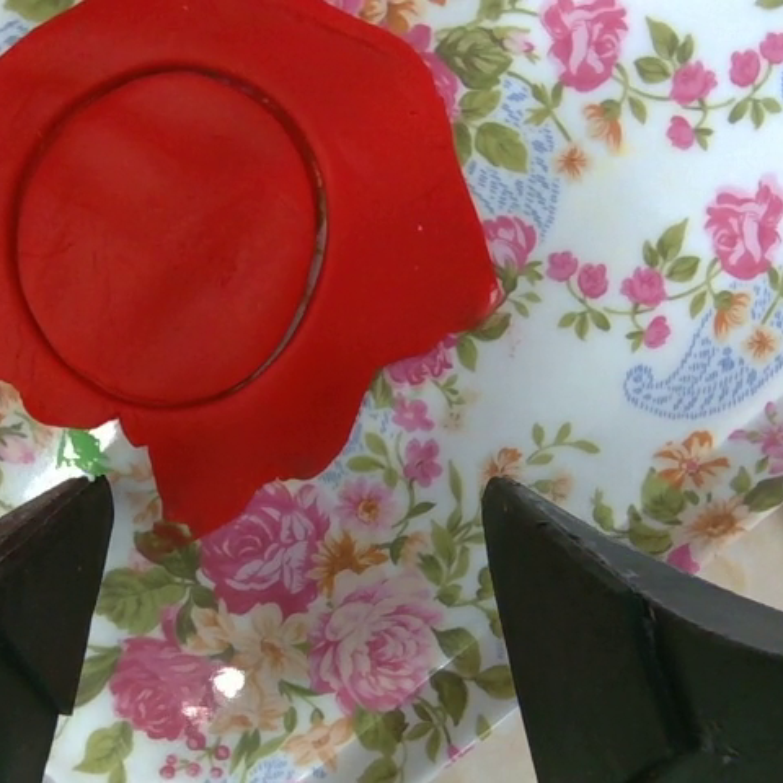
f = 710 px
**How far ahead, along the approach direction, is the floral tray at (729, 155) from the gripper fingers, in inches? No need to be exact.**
2in

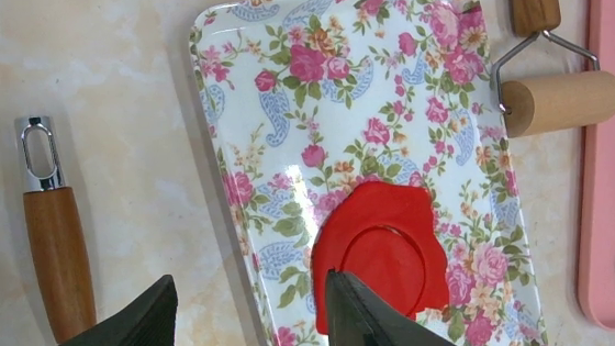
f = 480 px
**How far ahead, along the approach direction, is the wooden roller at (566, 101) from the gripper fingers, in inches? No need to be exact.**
8in

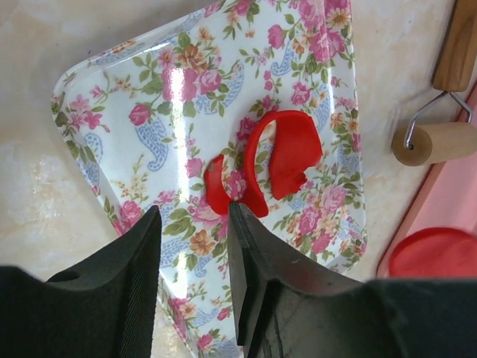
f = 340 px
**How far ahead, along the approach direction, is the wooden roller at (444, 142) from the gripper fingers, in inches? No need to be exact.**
6in

